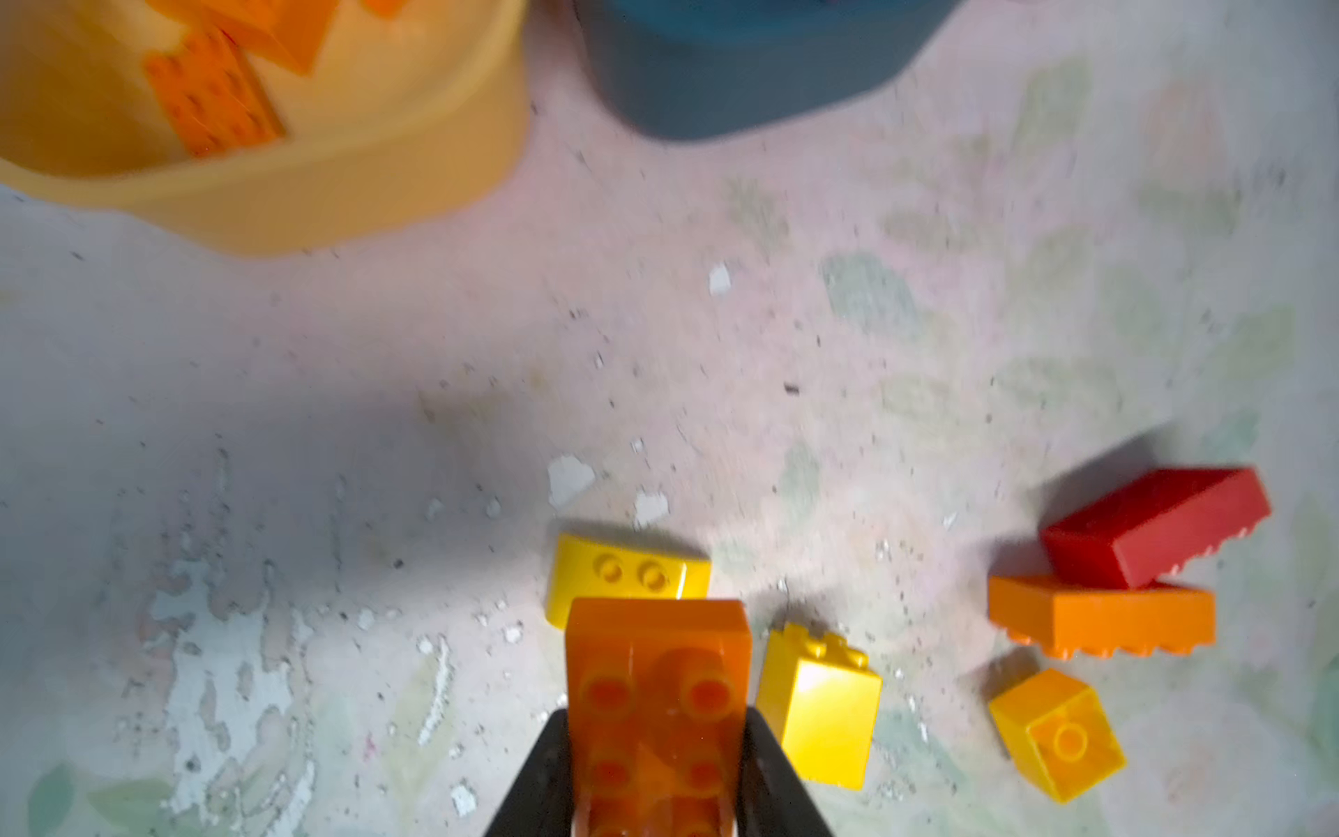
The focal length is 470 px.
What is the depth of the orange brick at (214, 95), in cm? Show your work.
Real size ≈ 3.2 cm
Edges: (170, 119), (252, 75)
Apparent size = √((252 − 170)² + (119 − 75)²) = 93 px
Depth = focal length × real size ÷ apparent size = 470 × 3.2 ÷ 93 = 16.2 cm
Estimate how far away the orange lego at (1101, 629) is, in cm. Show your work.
Real size ≈ 2.3 cm
Edges: (1101, 589), (1101, 657)
Apparent size = 657 − 589 = 68 px
Depth = focal length × real size ÷ apparent size = 470 × 2.3 ÷ 68 = 15.9 cm
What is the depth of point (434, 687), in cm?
18.1
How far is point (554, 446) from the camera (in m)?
0.18
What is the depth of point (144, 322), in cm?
17.4
